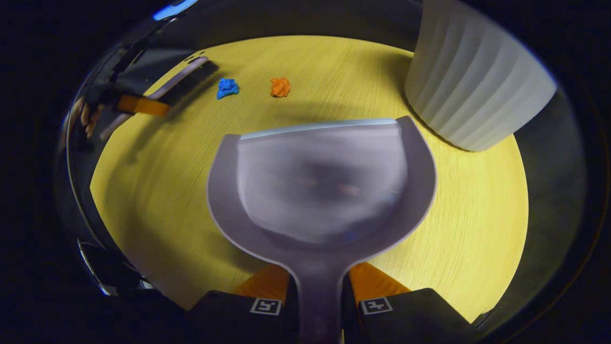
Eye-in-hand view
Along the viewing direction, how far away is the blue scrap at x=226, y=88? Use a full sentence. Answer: In this image, the depth of the blue scrap at x=226, y=88 is roughly 256 mm.
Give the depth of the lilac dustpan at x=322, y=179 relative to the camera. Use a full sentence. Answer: From where the picture was taken, the lilac dustpan at x=322, y=179 is about 165 mm away.
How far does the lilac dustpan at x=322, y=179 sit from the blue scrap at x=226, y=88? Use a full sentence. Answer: Measured point to point, the blue scrap at x=226, y=88 and the lilac dustpan at x=322, y=179 are 250 mm apart.
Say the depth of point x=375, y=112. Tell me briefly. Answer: The distance from the camera to point x=375, y=112 is 217 mm.
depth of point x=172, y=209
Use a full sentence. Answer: The estimated depth of point x=172, y=209 from the camera is 194 mm.
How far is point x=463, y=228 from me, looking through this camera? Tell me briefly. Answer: The z-distance from the camera to point x=463, y=228 is 137 mm.
